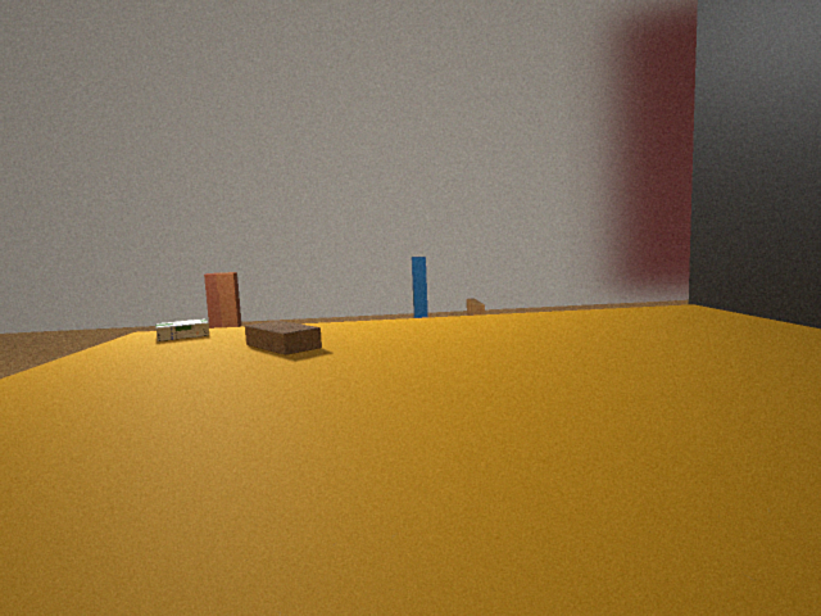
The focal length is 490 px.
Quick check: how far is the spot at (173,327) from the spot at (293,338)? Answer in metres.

0.223

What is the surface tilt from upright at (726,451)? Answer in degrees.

90

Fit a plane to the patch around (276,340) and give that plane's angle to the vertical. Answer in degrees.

0

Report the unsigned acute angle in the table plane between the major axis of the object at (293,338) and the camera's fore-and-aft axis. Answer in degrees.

43

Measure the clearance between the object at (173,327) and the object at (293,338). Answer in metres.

0.110

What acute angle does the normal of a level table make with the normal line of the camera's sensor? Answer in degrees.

83

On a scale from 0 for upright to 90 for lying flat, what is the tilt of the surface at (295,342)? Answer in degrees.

0

